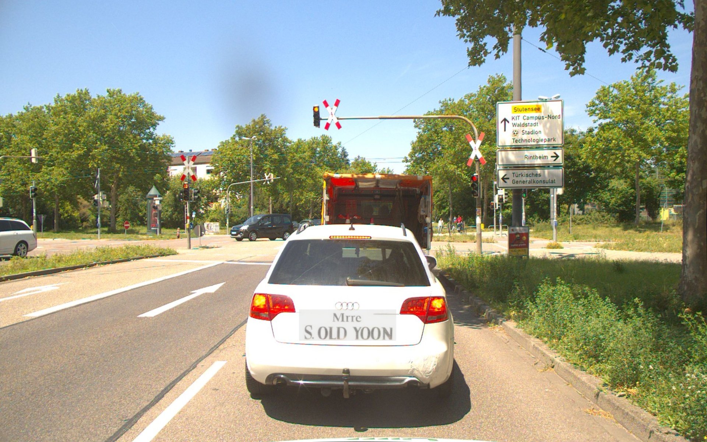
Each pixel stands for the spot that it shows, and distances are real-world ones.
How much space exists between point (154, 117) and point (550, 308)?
70294mm

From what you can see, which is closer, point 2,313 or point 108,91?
point 2,313

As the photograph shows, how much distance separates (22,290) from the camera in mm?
12421

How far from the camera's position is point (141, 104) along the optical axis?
6992cm

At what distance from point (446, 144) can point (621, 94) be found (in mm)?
17487

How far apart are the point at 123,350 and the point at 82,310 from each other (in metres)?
3.49

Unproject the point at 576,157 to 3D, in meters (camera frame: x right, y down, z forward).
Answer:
(22.22, -5.82, 60.81)

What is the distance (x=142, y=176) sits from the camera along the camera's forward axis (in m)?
68.1

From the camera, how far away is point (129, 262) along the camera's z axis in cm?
2071

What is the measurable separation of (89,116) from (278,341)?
6782cm

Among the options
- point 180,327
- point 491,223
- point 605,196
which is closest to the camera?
point 180,327

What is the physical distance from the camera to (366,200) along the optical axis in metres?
15.0

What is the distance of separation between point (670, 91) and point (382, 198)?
4616 centimetres

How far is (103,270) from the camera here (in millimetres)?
17455

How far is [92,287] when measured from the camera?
13.2 m

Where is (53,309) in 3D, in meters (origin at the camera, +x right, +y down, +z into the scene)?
(-5.10, 1.46, 9.93)

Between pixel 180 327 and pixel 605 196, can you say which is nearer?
pixel 180 327

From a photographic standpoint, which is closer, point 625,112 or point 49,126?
point 625,112

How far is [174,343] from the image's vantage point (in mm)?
7239

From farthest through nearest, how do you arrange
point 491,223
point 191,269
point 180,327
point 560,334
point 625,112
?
point 491,223, point 625,112, point 191,269, point 180,327, point 560,334

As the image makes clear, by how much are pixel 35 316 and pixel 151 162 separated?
63.7 metres

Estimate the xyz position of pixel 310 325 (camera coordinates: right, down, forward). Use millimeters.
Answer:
(-352, 749, 4318)

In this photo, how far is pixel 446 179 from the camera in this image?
7187 centimetres
